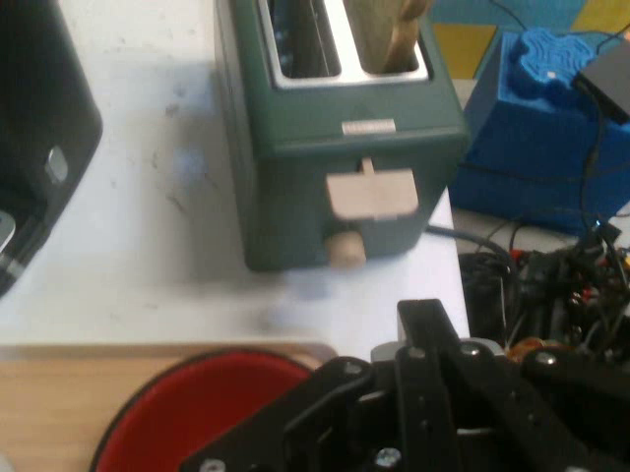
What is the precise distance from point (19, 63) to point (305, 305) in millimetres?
246

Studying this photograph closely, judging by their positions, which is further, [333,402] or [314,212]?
[314,212]

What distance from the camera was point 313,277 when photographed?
45.6cm

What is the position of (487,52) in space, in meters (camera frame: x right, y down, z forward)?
(0.370, -0.394, 1.291)

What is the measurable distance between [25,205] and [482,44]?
109.1cm

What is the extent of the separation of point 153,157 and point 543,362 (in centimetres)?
41.0

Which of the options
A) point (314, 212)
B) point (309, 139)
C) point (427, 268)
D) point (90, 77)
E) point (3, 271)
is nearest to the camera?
point (309, 139)

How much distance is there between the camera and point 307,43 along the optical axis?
0.414 m

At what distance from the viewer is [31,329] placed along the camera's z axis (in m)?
0.411

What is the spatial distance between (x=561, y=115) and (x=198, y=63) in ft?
1.952

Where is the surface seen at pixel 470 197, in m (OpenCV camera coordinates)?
(0.292, -0.072, 1.131)

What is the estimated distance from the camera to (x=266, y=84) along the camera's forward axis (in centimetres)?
33.3

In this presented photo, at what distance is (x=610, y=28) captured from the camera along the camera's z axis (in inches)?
47.75

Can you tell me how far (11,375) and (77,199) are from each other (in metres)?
0.140

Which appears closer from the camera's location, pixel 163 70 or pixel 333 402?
pixel 333 402

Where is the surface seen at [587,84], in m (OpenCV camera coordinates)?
(0.390, -0.218, 0.864)

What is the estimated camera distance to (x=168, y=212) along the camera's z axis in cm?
46.8

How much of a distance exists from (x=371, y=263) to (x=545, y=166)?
2.154ft

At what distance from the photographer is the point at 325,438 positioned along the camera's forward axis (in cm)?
12.8

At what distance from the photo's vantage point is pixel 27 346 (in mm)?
390

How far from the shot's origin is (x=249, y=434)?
11.2cm

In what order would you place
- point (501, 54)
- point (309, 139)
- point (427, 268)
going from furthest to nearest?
point (501, 54) → point (427, 268) → point (309, 139)
